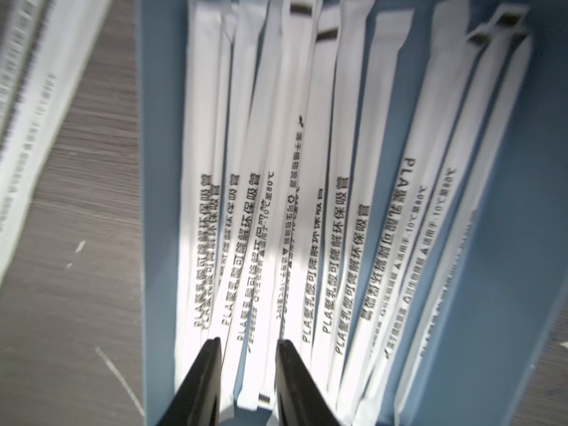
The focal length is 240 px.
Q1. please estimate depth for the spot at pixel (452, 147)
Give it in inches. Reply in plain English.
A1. The camera is separated from the spot at pixel (452, 147) by 5.1 inches.

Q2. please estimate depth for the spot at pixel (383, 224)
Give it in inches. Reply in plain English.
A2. The camera is separated from the spot at pixel (383, 224) by 5.5 inches.

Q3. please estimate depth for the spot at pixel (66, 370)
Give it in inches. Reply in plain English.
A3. The camera is separated from the spot at pixel (66, 370) by 6.5 inches.

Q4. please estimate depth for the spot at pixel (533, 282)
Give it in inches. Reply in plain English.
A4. The camera is separated from the spot at pixel (533, 282) by 5.0 inches.

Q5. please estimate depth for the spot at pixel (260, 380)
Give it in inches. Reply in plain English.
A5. The camera is separated from the spot at pixel (260, 380) by 6.0 inches.

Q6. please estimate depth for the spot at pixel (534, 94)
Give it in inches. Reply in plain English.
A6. The camera is separated from the spot at pixel (534, 94) by 4.9 inches.

